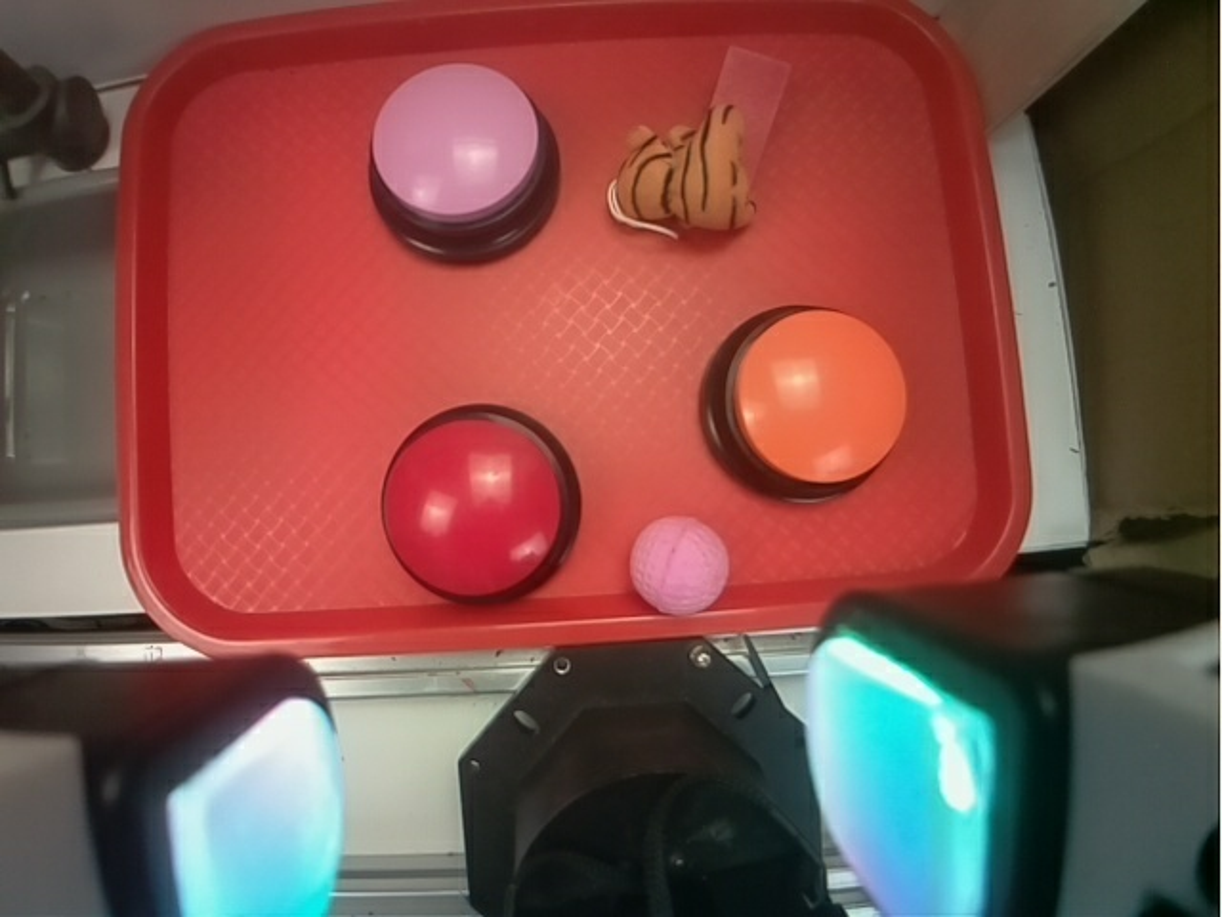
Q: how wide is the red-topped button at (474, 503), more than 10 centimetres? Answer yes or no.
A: No.
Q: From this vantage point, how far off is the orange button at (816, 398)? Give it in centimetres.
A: 25.6 centimetres.
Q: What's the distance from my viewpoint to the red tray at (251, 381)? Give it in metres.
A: 0.289 metres.
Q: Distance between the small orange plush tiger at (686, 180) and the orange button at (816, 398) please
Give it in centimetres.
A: 10.6 centimetres.
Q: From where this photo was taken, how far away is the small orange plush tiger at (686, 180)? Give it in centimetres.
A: 26.2 centimetres.
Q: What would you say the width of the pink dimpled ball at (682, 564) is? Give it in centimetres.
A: 4.1 centimetres.
